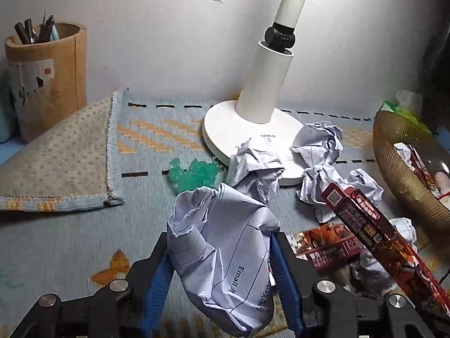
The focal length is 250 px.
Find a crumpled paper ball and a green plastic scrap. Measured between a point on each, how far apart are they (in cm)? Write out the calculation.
Crumpled paper ball: pixel (224, 248), depth ≈ 10.5 cm
Green plastic scrap: pixel (193, 173), depth ≈ 23.6 cm
Gap across the image ≈ 4.3 cm
Depth gap = 23.6 − 10.5 = 13.1 cm
Straight-line distance = √(gap across the image² + depth gap²) = √(4.3² + 13.1²) = 13.8 cm
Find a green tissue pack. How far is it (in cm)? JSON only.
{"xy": [402, 106], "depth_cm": 46.0}
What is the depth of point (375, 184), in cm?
23.2
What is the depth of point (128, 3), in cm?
23.1
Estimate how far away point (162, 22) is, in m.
0.263
